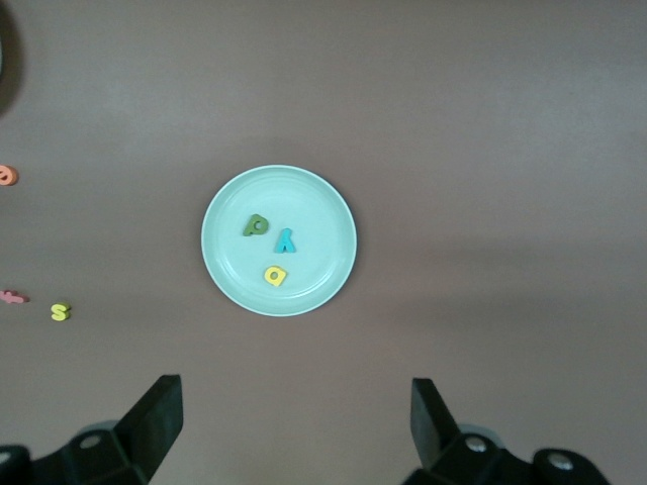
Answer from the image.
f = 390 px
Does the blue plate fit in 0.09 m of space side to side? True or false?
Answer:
false
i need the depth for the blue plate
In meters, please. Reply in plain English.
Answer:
Looks like 0.508 m.
